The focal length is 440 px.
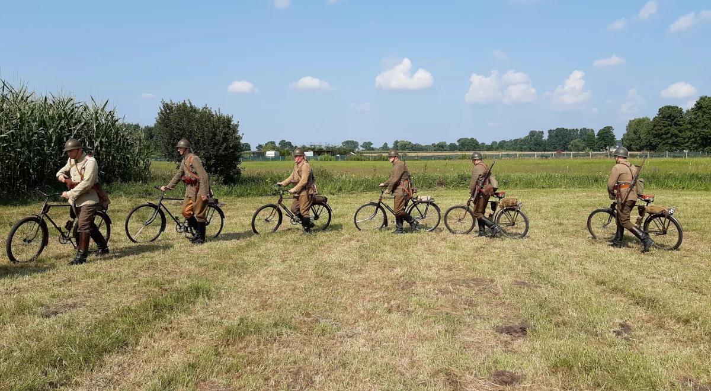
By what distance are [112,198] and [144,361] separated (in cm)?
1241

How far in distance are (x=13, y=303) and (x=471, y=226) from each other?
853 centimetres

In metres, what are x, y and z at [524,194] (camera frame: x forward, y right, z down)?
(19.88, 7.57, -0.07)

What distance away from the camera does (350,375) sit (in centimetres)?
366

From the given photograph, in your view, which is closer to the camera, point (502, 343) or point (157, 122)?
point (502, 343)

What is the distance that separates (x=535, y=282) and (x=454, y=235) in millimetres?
3678

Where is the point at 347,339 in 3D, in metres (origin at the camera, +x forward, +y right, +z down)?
(4.37, -0.08, 1.42)

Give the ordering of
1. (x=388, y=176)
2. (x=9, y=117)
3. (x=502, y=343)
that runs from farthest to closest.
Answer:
1. (x=388, y=176)
2. (x=9, y=117)
3. (x=502, y=343)

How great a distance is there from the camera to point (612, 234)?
9.76 meters

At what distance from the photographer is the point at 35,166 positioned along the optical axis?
13.7m

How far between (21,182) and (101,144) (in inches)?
118

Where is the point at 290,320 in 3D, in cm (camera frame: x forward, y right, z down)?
(478, -70, 135)

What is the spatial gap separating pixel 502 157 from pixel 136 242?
6062 cm

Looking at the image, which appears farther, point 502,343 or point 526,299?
point 526,299

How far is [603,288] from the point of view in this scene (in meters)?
6.00

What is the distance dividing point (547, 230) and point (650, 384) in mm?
7500

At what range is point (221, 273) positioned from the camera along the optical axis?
665 cm

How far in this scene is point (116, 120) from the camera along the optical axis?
16.7 meters

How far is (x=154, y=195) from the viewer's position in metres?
16.0

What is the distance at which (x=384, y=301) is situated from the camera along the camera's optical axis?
5520 millimetres

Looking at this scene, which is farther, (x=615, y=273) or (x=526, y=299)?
(x=615, y=273)

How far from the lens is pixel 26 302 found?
5105 millimetres

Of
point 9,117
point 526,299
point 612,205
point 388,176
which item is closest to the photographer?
point 526,299
